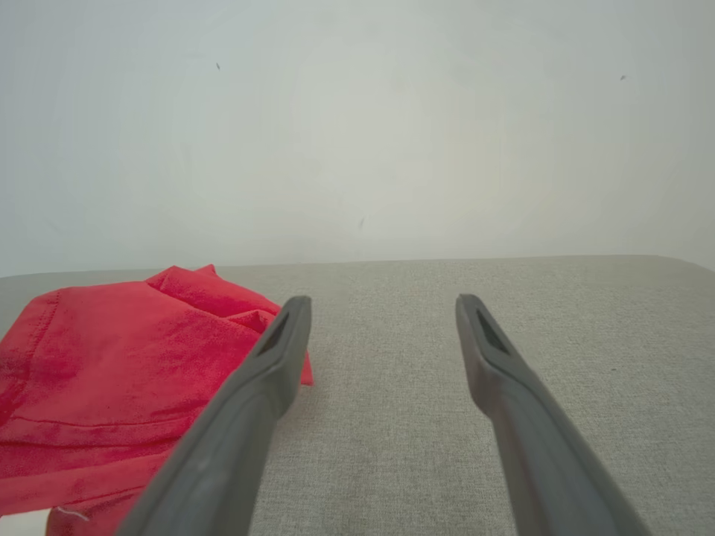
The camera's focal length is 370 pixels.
Determine the distance from pixel (56, 387) to pixel (141, 231). Give it in meters. Reply in plain English.
=> It comes to 0.503 metres.
Distance of pixel (321, 331) from the lens (meters)? Reply in plain English.
=> 0.324 metres, roughly.
From the camera's point of view, which is nearer: pixel (589, 373) or pixel (141, 231)? Reply in plain English.
=> It looks like pixel (589, 373) is nearer.
From the camera, how far is pixel (11, 503) (meters)? Reply in plain English.
=> Around 0.174 metres.
checking depth order, pixel (366, 66) or pixel (497, 391) nearer the camera? Reply in plain English.
=> It looks like pixel (497, 391) is nearer.
